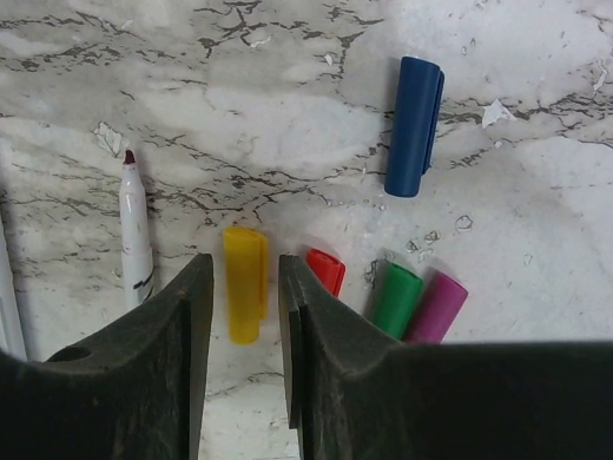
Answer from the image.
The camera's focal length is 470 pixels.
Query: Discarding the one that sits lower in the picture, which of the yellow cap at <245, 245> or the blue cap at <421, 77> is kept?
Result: the blue cap
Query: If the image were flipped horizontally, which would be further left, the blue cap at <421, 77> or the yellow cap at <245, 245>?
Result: the blue cap
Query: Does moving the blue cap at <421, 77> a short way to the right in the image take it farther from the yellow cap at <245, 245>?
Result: yes
